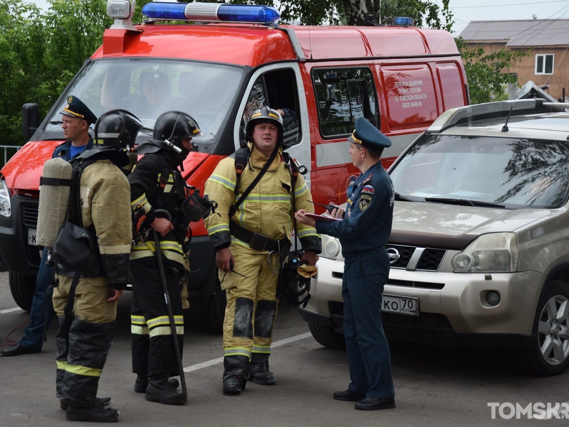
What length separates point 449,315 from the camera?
433 inches

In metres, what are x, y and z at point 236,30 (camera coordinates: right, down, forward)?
(-0.44, -1.68, 15.34)

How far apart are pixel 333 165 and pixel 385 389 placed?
577cm

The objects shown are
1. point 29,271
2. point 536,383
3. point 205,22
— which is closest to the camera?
point 536,383

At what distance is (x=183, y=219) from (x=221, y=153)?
2965 mm

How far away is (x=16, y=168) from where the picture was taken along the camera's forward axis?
551 inches

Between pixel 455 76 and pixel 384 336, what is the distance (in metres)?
10.2

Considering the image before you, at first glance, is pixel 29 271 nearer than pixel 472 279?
No

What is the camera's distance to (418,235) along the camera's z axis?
1151 centimetres

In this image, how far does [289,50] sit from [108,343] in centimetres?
608

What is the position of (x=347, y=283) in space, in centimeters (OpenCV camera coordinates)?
(40, 44, 1048)

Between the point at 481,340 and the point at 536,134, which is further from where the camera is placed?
the point at 536,134

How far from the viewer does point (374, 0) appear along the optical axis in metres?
27.0

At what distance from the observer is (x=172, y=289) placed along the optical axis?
34.8ft

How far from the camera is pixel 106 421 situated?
31.8 ft

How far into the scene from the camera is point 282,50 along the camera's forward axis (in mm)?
15156

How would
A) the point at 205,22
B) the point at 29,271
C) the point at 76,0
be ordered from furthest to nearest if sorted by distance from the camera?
the point at 76,0
the point at 205,22
the point at 29,271

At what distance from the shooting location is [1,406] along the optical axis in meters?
10.1

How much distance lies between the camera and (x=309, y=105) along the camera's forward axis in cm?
1556

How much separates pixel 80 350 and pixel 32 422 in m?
0.49

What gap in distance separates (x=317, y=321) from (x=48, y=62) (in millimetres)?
15710

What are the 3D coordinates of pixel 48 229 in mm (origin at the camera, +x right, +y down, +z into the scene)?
(-1351, 90, 9531)

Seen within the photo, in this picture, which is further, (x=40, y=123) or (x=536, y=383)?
(x=40, y=123)
